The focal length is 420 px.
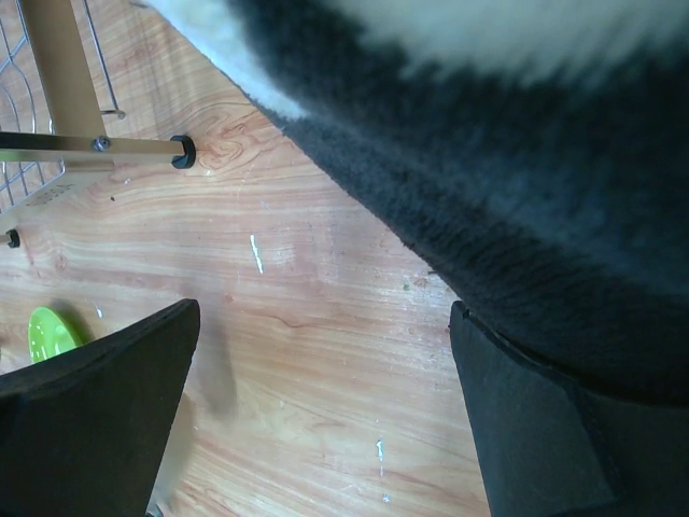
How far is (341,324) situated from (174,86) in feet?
0.663

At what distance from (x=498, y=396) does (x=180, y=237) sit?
0.903 feet

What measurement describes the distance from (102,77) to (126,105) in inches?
1.53

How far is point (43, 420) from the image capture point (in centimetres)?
7.2

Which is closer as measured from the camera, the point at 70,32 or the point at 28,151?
the point at 28,151

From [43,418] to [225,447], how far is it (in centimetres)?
30.3

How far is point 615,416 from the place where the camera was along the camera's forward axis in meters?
0.061

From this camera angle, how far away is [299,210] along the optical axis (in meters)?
0.248

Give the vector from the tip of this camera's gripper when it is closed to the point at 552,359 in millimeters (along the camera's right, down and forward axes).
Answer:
(49, 1, -65)

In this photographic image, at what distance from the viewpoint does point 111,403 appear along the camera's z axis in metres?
0.093

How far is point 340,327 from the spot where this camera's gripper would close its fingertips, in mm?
101

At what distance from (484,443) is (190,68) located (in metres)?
0.279

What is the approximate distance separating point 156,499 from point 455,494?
35.6 centimetres

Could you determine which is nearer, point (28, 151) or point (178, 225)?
point (28, 151)

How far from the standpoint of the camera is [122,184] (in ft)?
1.167

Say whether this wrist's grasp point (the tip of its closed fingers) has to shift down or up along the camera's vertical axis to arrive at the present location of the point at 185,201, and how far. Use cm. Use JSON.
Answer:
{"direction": "up", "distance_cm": 5.9}

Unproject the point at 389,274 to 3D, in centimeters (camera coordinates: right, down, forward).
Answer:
(2.5, 1.0, 22.1)

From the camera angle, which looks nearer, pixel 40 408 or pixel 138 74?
pixel 40 408

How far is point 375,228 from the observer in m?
0.221

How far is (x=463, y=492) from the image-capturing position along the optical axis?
22.0 centimetres

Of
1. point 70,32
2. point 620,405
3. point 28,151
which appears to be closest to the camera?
point 620,405

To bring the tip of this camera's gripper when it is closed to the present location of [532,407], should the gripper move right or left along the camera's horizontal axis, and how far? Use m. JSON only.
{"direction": "right", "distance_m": 0.046}

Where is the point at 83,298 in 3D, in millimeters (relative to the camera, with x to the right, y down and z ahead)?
(-275, 46, 443)

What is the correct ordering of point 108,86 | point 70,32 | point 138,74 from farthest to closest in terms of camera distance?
point 108,86, point 138,74, point 70,32

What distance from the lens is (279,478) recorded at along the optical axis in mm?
308

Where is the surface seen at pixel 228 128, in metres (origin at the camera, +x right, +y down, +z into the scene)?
(-0.073, -0.082, 0.269)

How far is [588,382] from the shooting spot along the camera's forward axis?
77 mm
